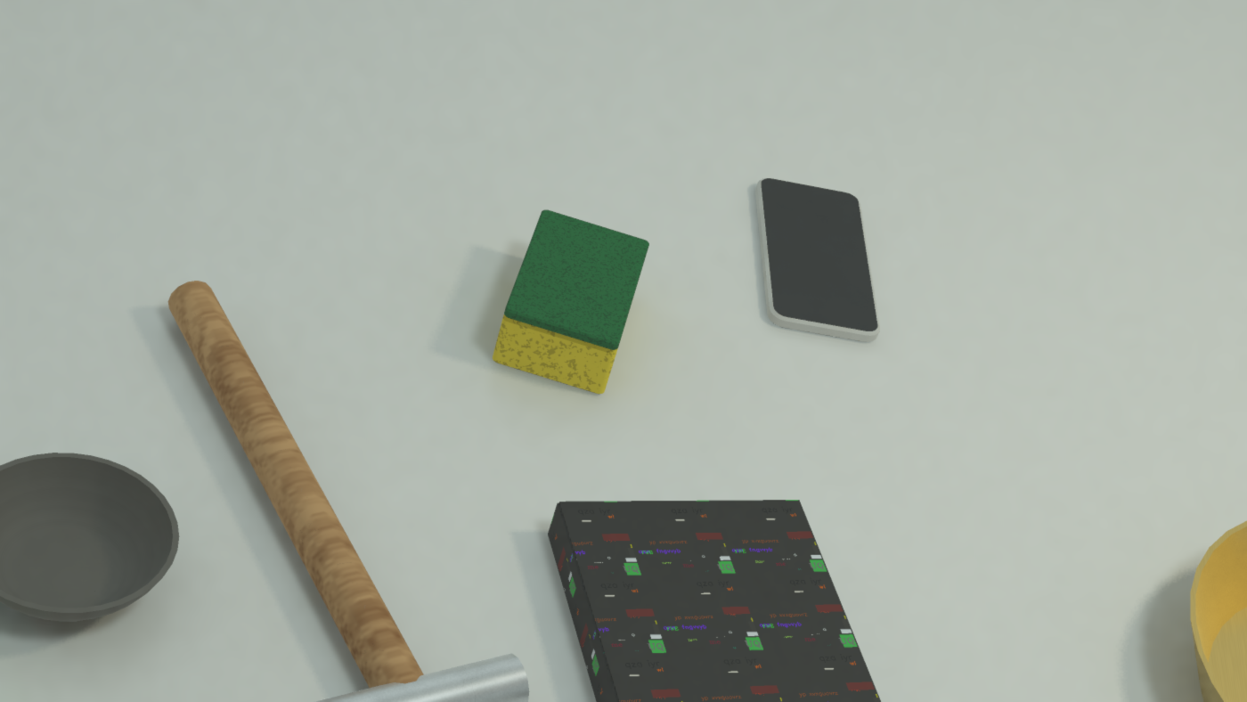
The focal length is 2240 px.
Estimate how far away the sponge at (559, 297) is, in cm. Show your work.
True size ≈ 6.5 cm
Edge pixels: (515, 284), (627, 318)
Size in pixels = √((627 − 515)² + (318 − 284)²) = 117 px
Depth = focal length × true size / size in pixels = 2240 × 6.5 / 117 = 124.4 cm
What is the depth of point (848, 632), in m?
1.12
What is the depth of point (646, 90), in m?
1.50
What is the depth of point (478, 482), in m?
1.18
